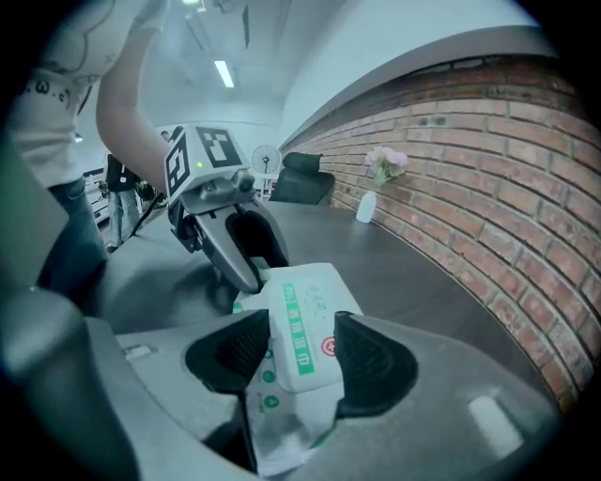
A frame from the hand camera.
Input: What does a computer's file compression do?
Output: It makes files take up less storage space.
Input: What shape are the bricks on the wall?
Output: The bricks are rectangular.
Input: Which of the two, the lid seen at (305, 329) or the spot at (397, 231), is further from the camera? Tell me briefly.
Output: The spot at (397, 231) is further away.
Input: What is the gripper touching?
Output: It is touching a white soft pack with green printing.
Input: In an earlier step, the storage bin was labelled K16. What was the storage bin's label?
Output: The storage bin was labelled K16.
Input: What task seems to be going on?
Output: Handling a package with two grippers
